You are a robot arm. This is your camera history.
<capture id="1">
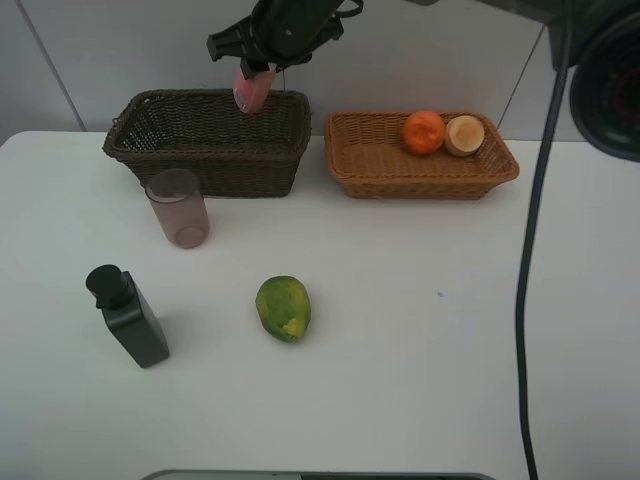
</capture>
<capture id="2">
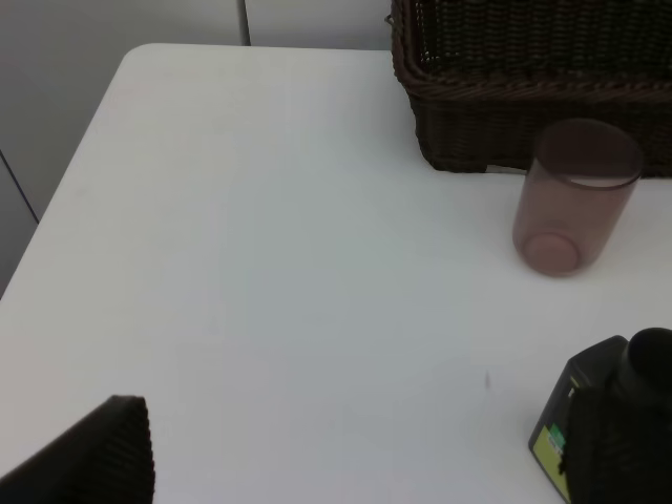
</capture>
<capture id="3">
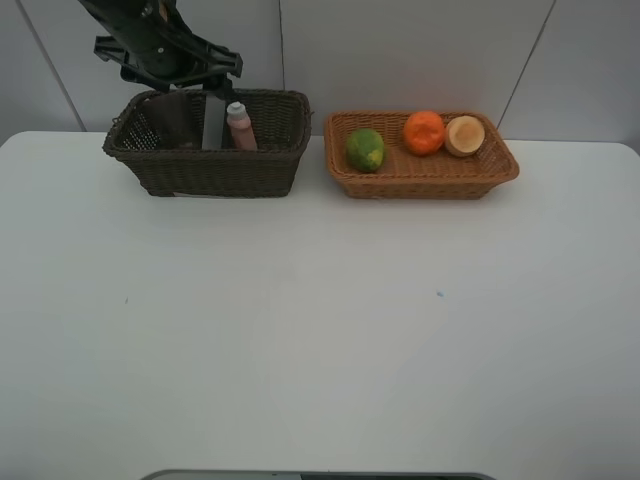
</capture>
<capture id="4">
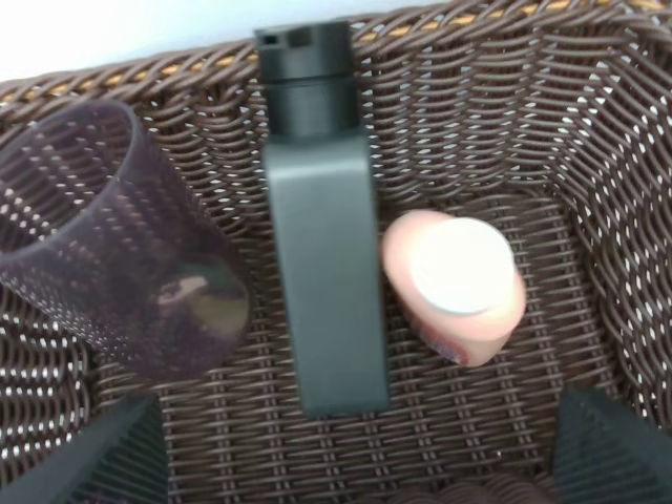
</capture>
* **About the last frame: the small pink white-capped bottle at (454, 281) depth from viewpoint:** 186 millimeters
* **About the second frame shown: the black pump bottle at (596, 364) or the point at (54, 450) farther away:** the black pump bottle at (596, 364)
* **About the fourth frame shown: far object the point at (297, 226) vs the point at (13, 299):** the point at (13, 299)
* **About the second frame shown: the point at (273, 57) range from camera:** 637 millimeters
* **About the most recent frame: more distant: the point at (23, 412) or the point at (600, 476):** the point at (23, 412)
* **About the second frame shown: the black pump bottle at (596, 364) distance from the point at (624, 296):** 168 millimeters
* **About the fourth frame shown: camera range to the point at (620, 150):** 268 millimeters
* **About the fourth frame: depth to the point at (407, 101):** 256 millimeters
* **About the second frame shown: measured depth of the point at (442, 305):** 444 millimeters
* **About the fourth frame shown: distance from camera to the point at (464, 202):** 307 millimeters
